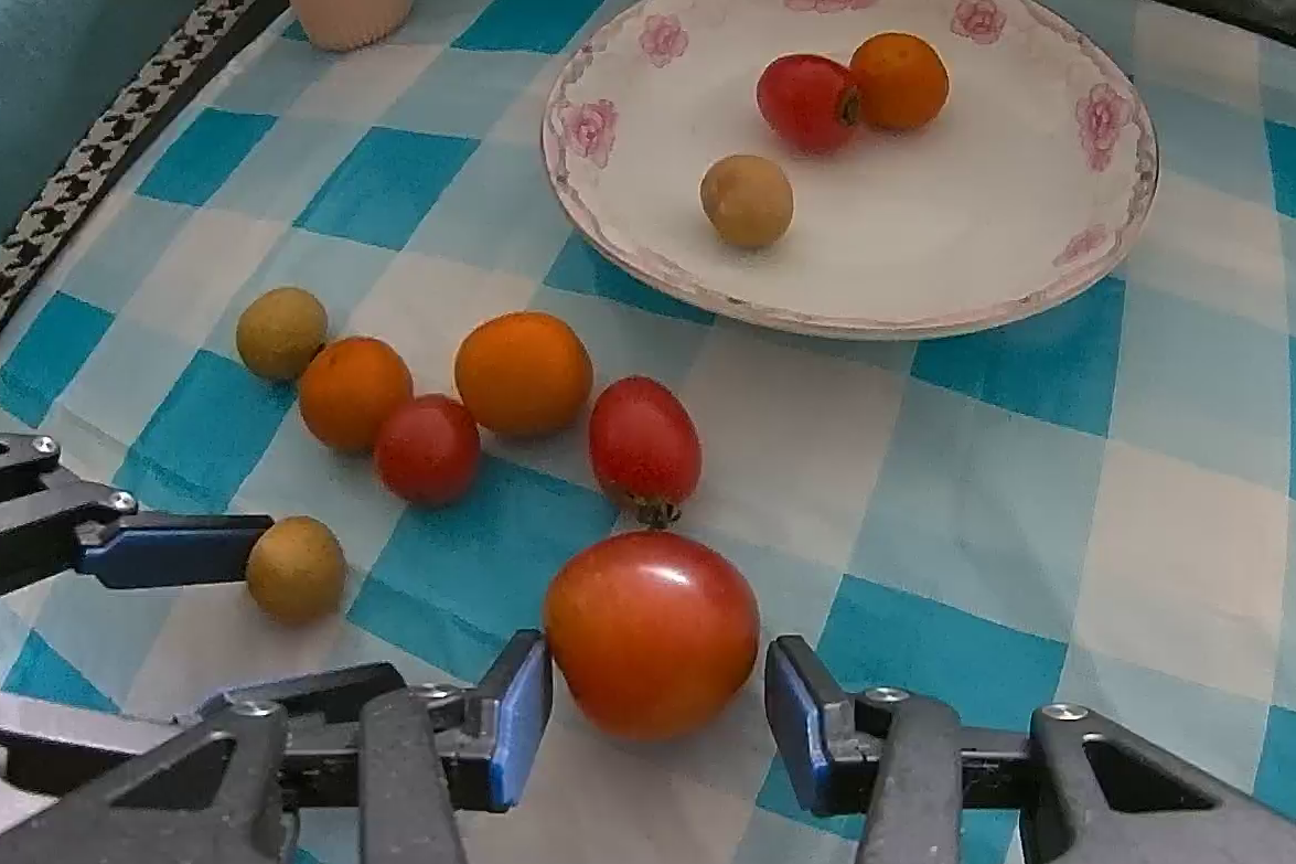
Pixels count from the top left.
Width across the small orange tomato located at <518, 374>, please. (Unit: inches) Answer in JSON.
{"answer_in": 1.3}
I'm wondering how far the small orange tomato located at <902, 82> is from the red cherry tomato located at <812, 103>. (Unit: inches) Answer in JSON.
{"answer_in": 1.2}
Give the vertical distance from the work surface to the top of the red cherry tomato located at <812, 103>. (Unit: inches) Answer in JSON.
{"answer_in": 1.3}
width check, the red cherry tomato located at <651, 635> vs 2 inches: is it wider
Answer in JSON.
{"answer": false}
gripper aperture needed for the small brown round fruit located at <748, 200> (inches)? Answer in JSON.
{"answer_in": 1.0}
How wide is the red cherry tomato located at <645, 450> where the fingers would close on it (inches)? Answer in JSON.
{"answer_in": 1.2}
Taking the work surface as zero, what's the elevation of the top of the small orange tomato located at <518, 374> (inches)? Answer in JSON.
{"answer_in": 1.0}
